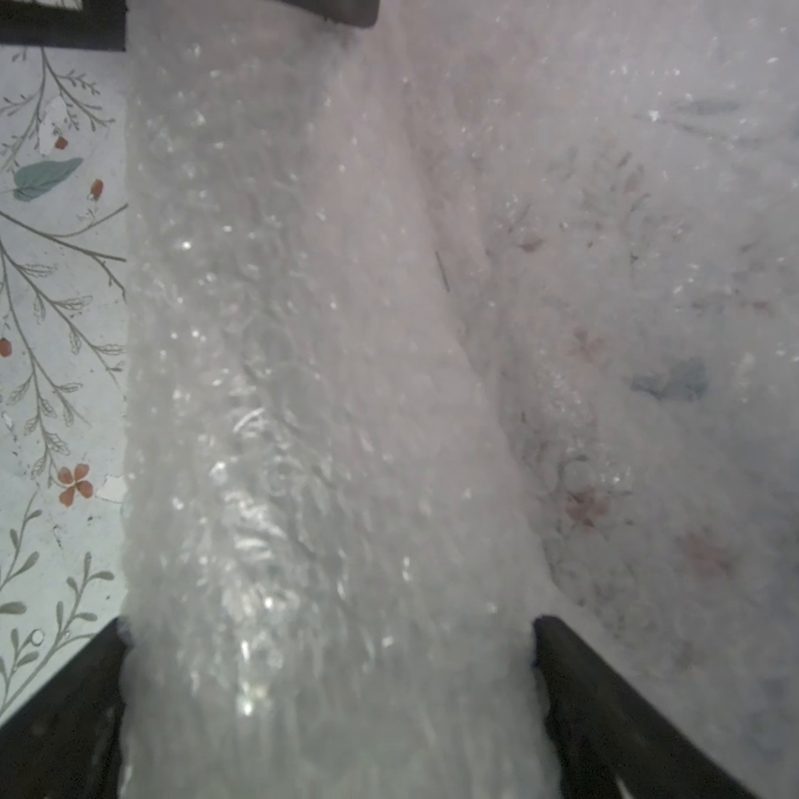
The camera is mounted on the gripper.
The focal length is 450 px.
Depth-wise, along the approach, the bubble wrap @ [557, 320] lies in front of the fingers by 88 mm.
Relative to my fingers, the bubble wrap @ [557, 320] is on my right.
